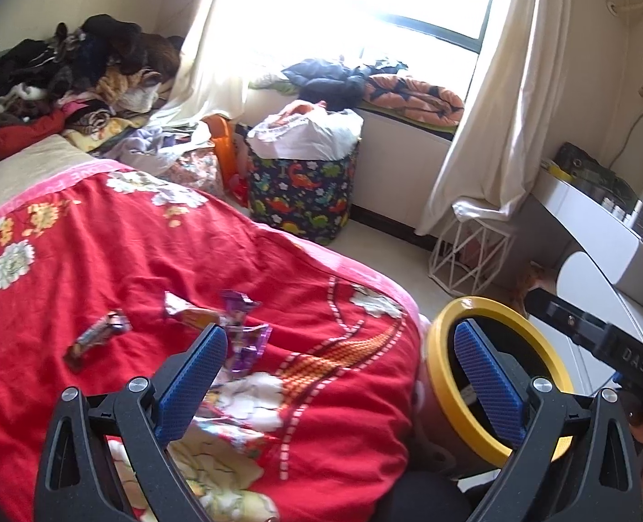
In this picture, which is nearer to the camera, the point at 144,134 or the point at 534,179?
the point at 534,179

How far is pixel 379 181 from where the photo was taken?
1.46m

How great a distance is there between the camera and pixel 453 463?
240 mm

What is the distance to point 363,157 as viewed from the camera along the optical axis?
1.42 m

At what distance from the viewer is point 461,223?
1.12 meters

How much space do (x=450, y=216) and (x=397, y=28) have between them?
59.88 inches

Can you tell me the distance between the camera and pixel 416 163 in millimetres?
1333

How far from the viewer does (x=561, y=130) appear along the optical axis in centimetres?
90.3

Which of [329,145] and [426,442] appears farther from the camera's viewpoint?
[329,145]

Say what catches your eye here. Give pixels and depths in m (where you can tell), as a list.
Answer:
- white desk (598, 220)
- white wire stool (470, 252)
- orange-silver wrapper (187, 314): 0.251 m
- purple wrapper (245, 339): 0.252 m
- dinosaur-print hamper (301, 193): 1.174 m
- dark candy bar wrapper (96, 339)

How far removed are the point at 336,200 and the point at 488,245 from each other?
0.75 meters

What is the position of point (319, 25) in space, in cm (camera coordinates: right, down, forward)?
(-4.2, -177.5, 157.2)

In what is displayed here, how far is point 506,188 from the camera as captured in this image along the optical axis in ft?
3.28

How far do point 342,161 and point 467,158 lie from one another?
0.58 meters

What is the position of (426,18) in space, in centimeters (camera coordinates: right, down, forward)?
(73.9, -177.1, 136.8)

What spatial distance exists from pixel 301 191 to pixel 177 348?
100.7cm

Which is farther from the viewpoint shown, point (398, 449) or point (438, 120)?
point (438, 120)

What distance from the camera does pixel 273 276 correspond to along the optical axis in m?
0.34
